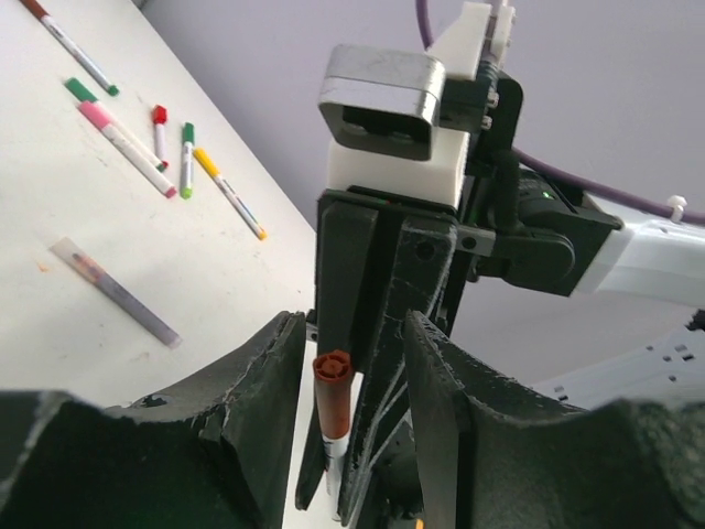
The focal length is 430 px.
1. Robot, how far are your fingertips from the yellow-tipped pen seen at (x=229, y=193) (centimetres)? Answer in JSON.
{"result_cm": 44.6}
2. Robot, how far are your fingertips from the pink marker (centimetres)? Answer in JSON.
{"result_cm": 40.0}
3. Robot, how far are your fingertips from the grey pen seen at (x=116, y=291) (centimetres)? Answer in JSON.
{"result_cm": 26.5}
